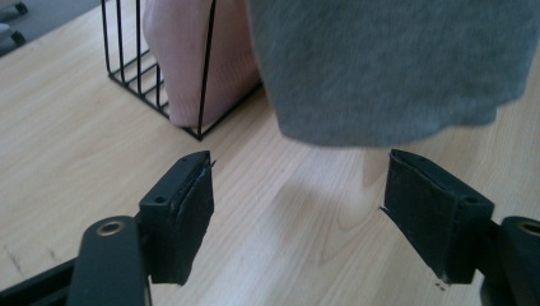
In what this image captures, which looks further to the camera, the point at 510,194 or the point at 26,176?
the point at 26,176

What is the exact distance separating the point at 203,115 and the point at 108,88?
5.47 inches

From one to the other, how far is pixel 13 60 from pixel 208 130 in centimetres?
30.4

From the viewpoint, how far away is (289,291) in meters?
0.184

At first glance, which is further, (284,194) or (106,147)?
(106,147)

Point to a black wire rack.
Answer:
[136,70]

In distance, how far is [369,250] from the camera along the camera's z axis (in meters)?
0.196

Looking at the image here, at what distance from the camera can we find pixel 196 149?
0.839 ft

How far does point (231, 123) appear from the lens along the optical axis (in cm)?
27.2

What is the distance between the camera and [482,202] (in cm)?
6.3

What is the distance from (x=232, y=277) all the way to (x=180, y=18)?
18.1 cm

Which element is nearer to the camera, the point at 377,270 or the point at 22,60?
the point at 377,270

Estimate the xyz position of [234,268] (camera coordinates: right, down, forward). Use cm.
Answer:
(-2.4, 8.2, 19.4)

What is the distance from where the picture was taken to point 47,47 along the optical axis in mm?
369

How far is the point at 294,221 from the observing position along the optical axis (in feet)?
0.693

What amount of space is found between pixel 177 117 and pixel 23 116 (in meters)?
0.183

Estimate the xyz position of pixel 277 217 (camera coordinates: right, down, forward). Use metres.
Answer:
(0.006, 0.050, 0.214)

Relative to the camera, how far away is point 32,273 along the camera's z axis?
7.88 inches
